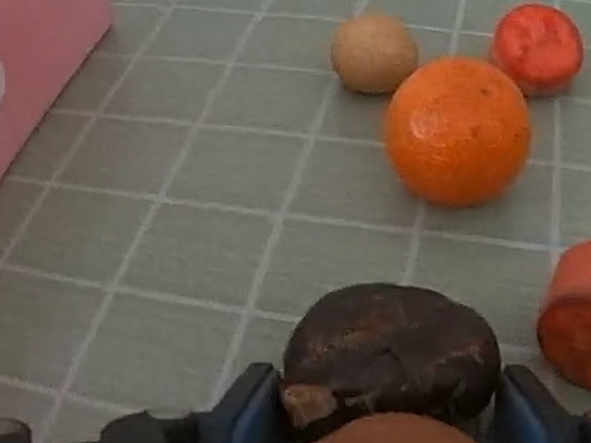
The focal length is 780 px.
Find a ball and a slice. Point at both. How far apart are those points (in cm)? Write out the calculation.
Ball: pixel (373, 52), depth ≈ 23.6 cm
Slice: pixel (537, 46), depth ≈ 23.8 cm
Offset in the image plane ≈ 5.1 cm
Depth offset = 23.8 - 23.6 = 0.2 cm
Straight-line distance = sqrt(offset in the image plane^2 + depth offset^2) = sqrt(5.1^2 + 0.2^2) = 5.1 cm
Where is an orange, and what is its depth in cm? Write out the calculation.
Location: (458, 145)
Edge pixels: (450, 58), (465, 206)
Apparent size = sqrt((465 - 450)^2 + (206 - 58)^2) = 149 px
True size ≈ 3.9 cm
Distance from the camera = focal length * true size / apparent size = 780 * 3.9 / 149 = 20.4 cm
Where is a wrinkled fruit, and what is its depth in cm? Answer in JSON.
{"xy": [393, 354], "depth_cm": 11.8}
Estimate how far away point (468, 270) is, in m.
0.196
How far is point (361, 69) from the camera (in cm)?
23.7
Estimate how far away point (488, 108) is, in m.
0.193
